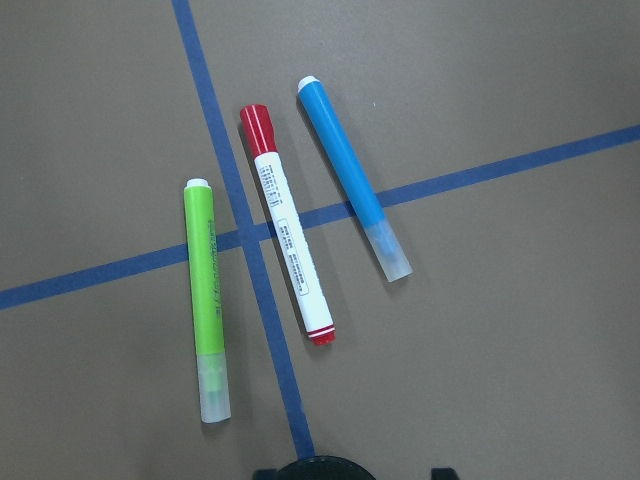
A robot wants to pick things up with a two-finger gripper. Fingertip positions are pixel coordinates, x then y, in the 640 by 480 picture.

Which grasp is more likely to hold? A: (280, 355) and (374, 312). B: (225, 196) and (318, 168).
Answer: B

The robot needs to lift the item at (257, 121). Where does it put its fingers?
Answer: [[255, 231], [315, 214]]

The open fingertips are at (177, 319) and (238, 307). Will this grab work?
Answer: Yes

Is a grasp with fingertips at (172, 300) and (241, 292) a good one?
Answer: Yes

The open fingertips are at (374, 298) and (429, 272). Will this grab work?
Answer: No

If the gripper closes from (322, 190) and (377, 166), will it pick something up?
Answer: Yes

